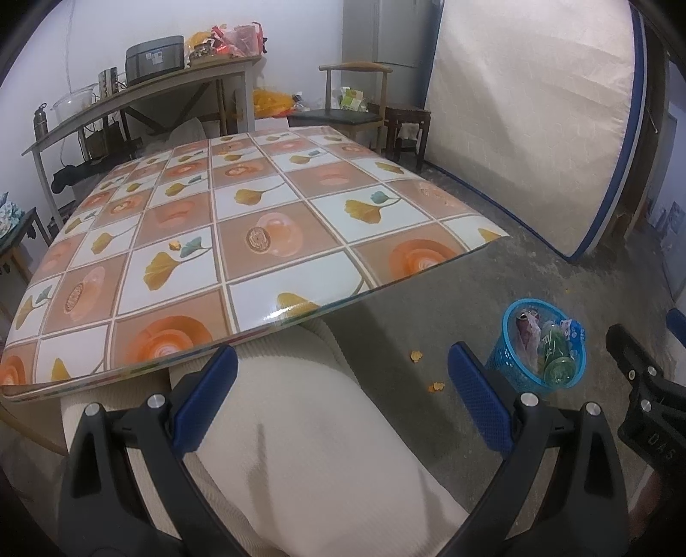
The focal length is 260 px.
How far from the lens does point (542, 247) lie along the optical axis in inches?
42.46

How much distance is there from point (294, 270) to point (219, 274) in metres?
0.06

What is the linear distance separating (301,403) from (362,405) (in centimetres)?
4.8

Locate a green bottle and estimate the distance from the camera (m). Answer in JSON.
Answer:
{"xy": [558, 360], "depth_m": 0.338}

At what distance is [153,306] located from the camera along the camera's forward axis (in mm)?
155

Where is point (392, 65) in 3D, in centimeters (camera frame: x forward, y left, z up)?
(145.2, -35.3, 152.0)

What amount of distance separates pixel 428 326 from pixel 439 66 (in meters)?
1.79

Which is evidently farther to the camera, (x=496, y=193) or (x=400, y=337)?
(x=496, y=193)

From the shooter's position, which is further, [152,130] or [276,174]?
[152,130]

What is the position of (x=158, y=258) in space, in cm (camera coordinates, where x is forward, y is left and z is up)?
(19.5, 16.7, 1.4)

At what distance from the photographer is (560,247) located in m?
1.02

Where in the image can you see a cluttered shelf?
(142,86)

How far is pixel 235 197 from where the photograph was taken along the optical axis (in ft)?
0.92

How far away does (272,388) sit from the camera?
14.8 cm

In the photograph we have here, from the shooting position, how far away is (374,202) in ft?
0.88

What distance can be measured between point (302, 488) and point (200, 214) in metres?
0.27

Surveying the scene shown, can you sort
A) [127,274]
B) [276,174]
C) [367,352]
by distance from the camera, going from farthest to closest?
[367,352], [276,174], [127,274]

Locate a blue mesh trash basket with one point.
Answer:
(510, 373)

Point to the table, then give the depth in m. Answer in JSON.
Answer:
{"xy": [240, 223], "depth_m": 0.237}

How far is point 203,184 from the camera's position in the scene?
31.8 centimetres

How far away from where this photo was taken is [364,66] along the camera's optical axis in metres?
1.05
